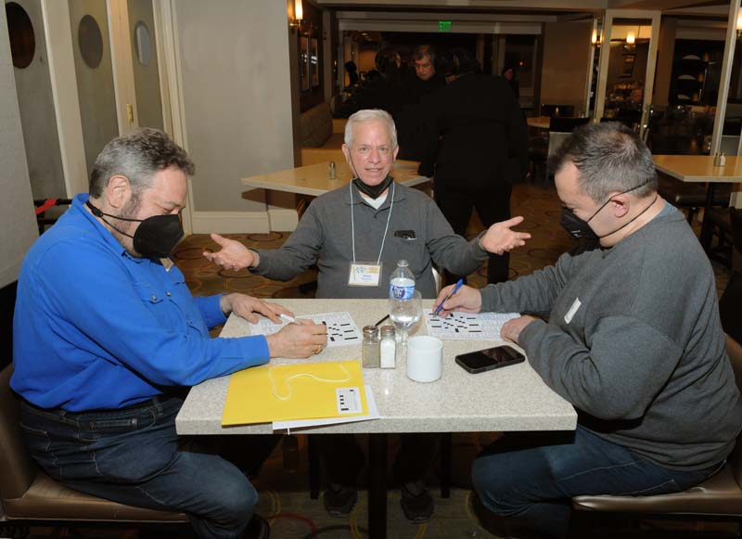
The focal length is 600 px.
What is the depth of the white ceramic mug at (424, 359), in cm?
159.5
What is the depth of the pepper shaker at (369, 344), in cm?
168.7
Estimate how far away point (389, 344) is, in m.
1.676
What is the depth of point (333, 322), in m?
1.974
